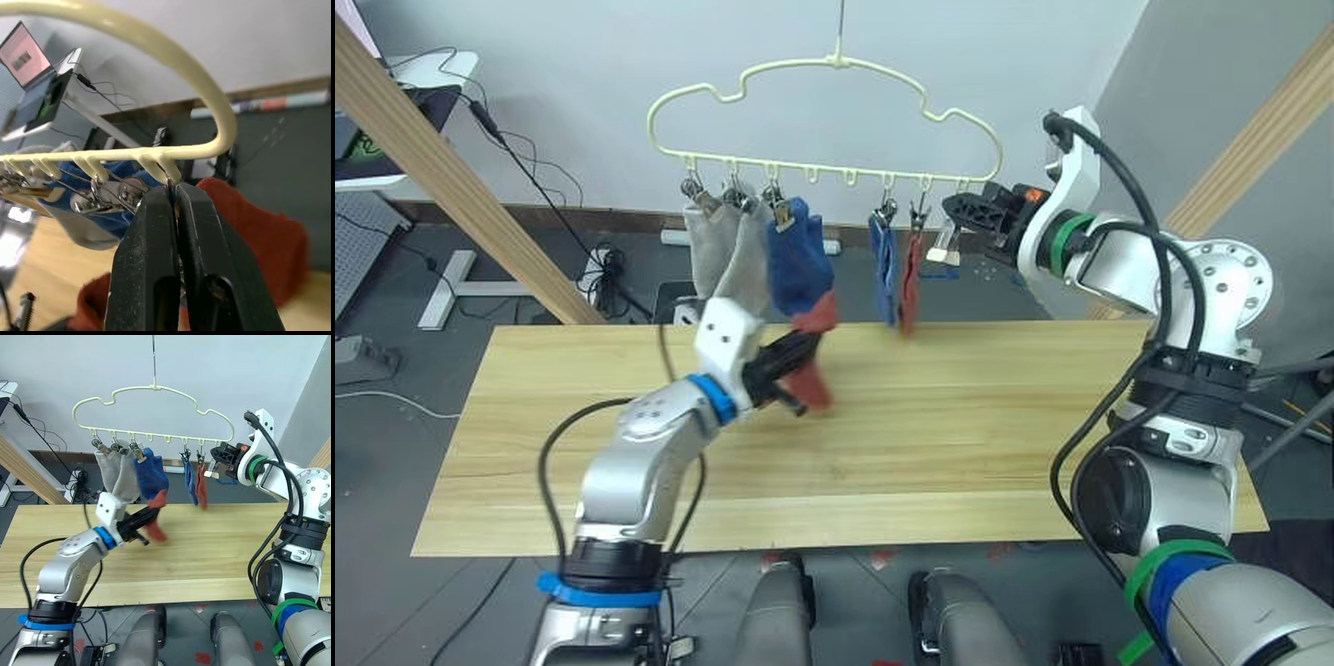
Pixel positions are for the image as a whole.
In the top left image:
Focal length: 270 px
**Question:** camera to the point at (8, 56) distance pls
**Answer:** 48.1 in

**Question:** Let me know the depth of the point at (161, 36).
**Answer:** 2.7 in

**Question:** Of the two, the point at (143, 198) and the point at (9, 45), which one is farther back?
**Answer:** the point at (9, 45)

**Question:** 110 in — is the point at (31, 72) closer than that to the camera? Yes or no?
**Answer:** yes

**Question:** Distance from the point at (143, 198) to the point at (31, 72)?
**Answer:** 54.2 in

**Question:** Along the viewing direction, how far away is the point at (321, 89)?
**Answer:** 40.1 in

